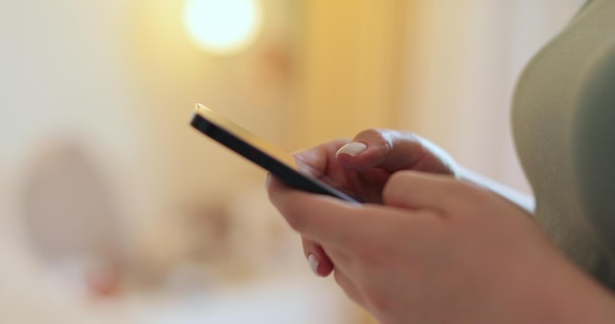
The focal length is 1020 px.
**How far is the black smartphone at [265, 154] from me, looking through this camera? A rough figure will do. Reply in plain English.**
I'd estimate 27 inches.

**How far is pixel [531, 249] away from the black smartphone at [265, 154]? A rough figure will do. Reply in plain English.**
Approximately 7 inches.

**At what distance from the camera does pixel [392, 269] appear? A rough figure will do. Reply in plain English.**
Looks like 25 inches.

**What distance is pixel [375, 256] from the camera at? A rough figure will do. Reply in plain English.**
Estimated at 25 inches.

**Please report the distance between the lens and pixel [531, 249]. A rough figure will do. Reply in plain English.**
Close to 24 inches.

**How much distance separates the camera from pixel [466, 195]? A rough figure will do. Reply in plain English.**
About 25 inches from the camera.

